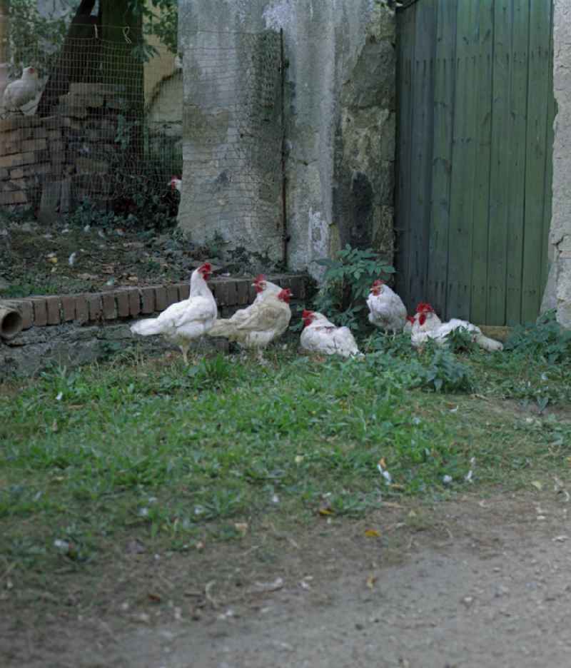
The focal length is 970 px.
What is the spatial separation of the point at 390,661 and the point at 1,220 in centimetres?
594

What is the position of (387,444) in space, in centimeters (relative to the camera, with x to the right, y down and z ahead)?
(50, 55, 481)

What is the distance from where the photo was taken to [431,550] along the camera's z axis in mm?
3910

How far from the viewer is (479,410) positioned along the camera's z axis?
551 centimetres

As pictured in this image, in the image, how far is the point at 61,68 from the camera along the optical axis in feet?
32.2

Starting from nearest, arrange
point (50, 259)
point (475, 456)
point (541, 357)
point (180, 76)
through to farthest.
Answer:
point (475, 456) → point (541, 357) → point (50, 259) → point (180, 76)

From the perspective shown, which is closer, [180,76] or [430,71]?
[430,71]

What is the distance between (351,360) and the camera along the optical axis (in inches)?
239

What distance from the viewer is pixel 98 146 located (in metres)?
9.67

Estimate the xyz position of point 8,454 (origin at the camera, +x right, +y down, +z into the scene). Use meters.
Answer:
(-1.27, 0.55, 4.45)

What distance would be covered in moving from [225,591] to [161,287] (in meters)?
3.84

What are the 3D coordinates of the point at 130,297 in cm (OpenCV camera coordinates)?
(-109, -26, 683)

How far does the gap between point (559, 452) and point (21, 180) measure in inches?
260

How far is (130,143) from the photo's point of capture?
9805 millimetres

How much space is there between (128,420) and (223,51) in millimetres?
4055

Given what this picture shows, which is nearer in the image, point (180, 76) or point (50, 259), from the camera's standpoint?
point (50, 259)

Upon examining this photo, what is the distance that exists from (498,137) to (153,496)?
424 centimetres

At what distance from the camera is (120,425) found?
4957 millimetres

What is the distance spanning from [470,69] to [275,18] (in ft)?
5.84

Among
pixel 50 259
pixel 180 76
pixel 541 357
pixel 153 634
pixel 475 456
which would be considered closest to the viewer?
pixel 153 634

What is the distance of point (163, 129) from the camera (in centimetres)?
1005

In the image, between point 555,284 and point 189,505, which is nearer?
point 189,505

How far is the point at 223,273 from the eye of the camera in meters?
7.85
